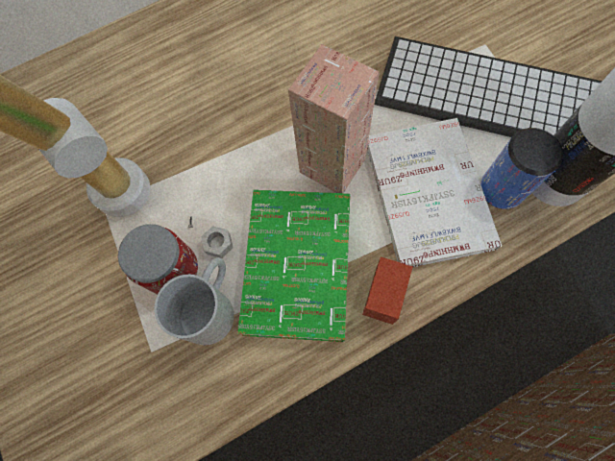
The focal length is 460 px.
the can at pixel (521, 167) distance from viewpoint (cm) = 56
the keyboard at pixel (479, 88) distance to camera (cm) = 72
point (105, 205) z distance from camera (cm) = 66
